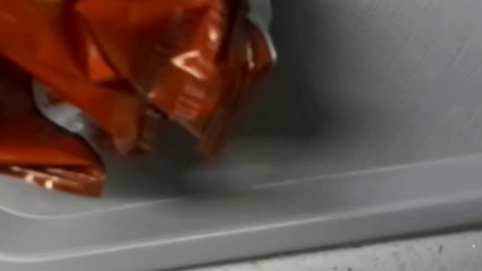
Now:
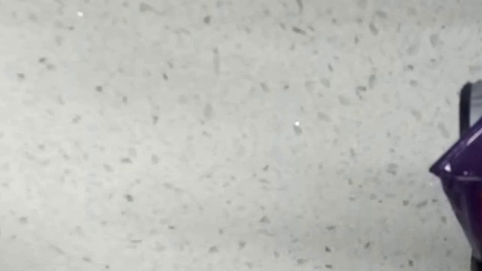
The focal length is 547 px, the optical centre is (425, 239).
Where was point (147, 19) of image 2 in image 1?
out of view
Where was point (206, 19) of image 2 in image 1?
out of view
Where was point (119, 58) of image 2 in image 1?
out of view
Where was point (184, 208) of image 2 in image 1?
out of view
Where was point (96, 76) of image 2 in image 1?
out of view
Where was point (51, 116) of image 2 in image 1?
out of view
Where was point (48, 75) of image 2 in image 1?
out of view
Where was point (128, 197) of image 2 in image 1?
out of view
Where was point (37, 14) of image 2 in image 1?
out of view
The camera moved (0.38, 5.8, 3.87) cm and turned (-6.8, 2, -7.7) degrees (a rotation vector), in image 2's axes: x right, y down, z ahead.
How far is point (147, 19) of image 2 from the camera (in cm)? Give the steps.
In image 1: out of view, so can't triangulate
Estimated depth ≈ 17.3 cm
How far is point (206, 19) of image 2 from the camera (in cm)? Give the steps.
In image 1: out of view, so can't triangulate
Estimated depth ≈ 17.3 cm
